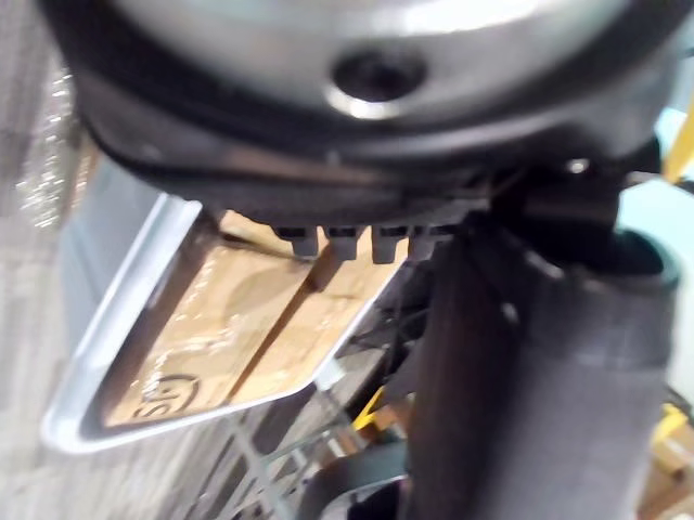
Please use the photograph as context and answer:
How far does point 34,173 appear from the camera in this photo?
0.596 metres

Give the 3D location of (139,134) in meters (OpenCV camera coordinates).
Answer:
(-0.033, -0.022, 0.048)

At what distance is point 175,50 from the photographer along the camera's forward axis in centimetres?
4.2

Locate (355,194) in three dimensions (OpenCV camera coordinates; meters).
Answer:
(-0.001, -0.015, 0.057)

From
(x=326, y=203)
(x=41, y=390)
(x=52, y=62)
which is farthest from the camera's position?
(x=41, y=390)

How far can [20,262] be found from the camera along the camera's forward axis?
682 mm

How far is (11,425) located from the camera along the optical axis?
3.107 feet

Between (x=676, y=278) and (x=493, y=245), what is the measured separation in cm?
2.3

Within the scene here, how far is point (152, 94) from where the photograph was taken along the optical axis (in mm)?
44

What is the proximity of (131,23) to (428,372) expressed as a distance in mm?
73

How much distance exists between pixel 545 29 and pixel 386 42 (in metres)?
0.019

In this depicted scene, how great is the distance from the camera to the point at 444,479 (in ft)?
0.200

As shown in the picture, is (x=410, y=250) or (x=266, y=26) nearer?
(x=266, y=26)

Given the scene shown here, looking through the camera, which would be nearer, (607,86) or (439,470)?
(607,86)

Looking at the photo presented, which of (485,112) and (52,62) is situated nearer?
(485,112)

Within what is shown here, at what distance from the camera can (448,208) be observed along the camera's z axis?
0.199 ft

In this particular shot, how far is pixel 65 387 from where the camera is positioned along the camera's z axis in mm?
307

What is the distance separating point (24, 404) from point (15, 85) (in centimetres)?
92.1

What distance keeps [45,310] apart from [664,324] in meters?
1.115

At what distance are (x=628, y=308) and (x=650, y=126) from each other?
0.087 feet

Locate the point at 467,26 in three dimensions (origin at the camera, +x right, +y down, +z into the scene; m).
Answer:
(0.013, -0.031, 0.039)

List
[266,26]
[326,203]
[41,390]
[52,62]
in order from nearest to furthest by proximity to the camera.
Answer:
1. [266,26]
2. [326,203]
3. [52,62]
4. [41,390]

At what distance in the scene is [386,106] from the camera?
0.046 m
